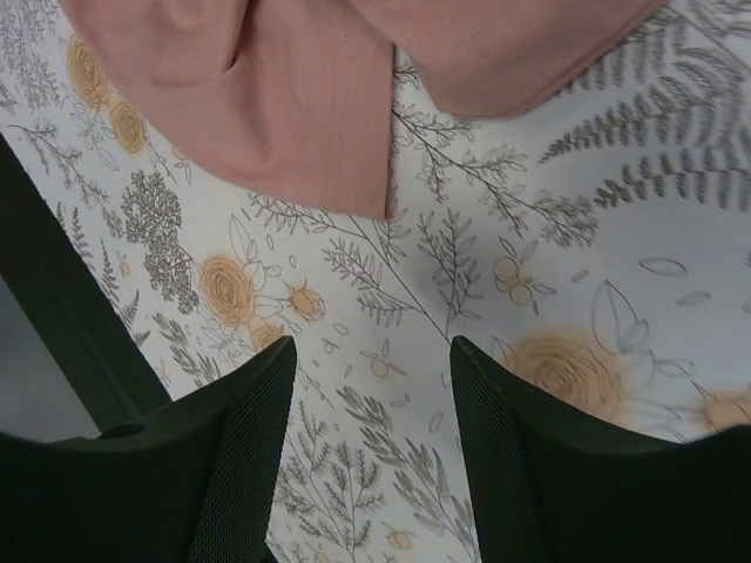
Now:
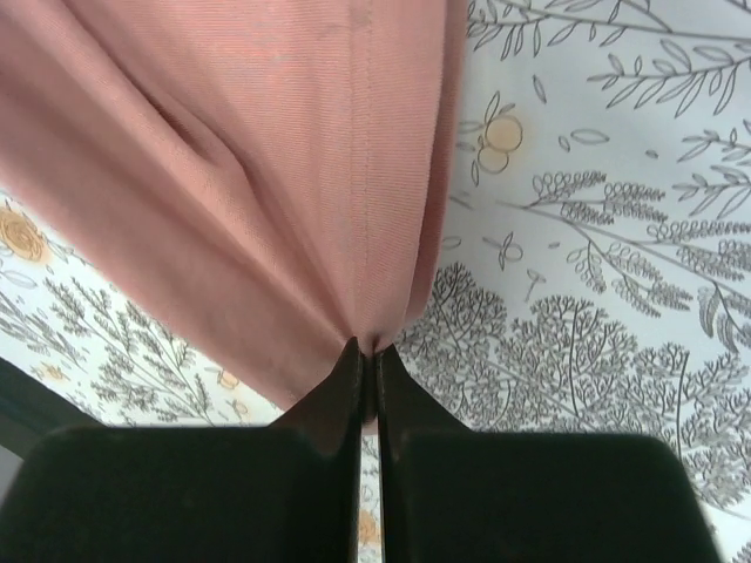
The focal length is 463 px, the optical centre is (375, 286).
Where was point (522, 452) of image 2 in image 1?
on the gripper
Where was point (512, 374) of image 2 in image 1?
out of view
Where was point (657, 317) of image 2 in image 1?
out of view
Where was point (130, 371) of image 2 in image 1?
[301, 483]
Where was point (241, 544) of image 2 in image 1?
on the gripper
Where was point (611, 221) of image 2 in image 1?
out of view
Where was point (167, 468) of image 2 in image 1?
on the gripper
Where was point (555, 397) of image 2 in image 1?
out of view
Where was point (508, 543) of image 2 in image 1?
on the gripper
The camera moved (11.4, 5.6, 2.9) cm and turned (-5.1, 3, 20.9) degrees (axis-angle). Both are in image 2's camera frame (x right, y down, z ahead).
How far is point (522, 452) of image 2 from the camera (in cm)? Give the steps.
Match in image 1: it moves with the camera, so can't triangulate
Estimated depth: about 3.2 cm
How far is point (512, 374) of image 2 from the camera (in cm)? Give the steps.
Match in image 1: out of view, so can't triangulate
Estimated depth: about 16.9 cm
